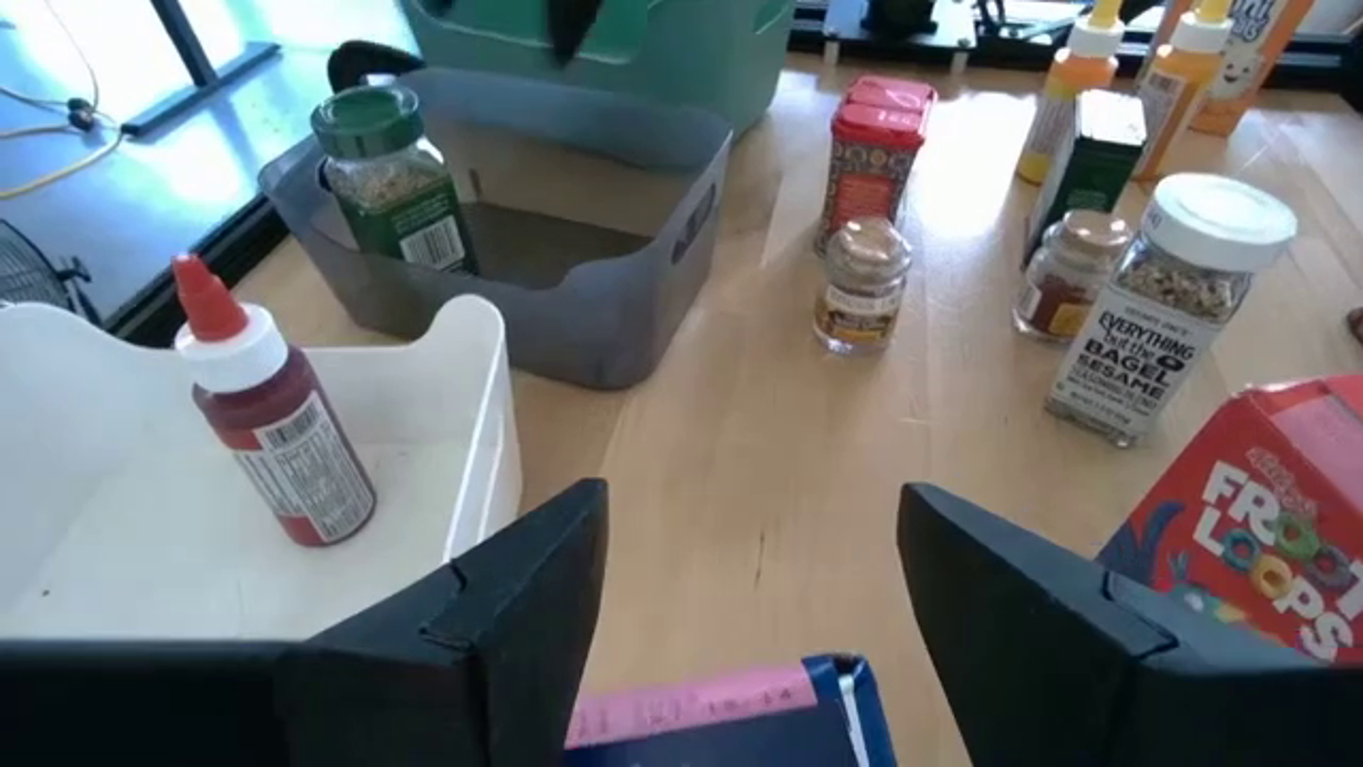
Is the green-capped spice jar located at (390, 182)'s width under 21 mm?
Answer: no
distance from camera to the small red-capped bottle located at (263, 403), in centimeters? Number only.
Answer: 21.7
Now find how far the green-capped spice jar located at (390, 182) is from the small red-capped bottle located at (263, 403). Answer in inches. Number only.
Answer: 5.0
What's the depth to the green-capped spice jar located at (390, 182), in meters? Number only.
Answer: 0.301
